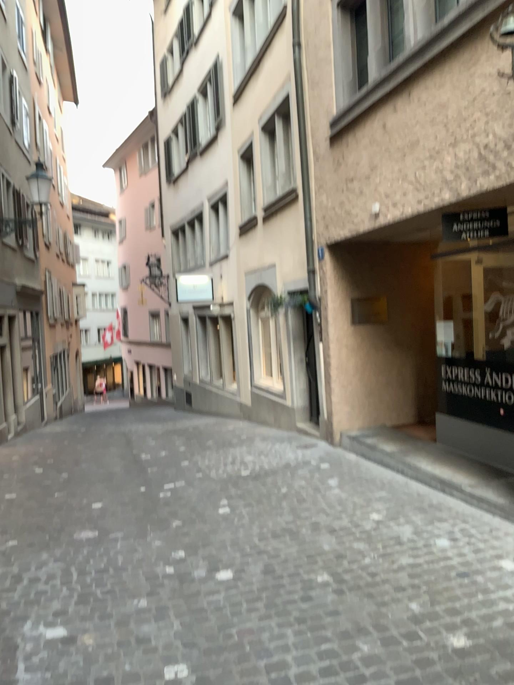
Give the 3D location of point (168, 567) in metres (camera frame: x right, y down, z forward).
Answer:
(-0.59, 1.50, 3.81)

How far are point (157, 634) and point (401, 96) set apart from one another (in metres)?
4.46

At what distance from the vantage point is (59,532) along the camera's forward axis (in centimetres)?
454

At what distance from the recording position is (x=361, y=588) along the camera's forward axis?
3.30m

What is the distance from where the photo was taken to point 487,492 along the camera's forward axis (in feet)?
15.5

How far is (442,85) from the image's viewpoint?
450cm

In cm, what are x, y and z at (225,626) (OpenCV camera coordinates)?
(-17, 150, 302)

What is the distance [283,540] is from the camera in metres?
4.13

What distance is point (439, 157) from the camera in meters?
4.59

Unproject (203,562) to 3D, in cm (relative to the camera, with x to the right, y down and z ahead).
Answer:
(-37, 149, 387)

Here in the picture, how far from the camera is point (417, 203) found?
4895 mm

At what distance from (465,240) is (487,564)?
2.63 meters

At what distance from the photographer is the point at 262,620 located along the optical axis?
304cm

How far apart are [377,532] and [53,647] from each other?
7.40 ft

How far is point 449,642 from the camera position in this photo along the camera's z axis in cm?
269
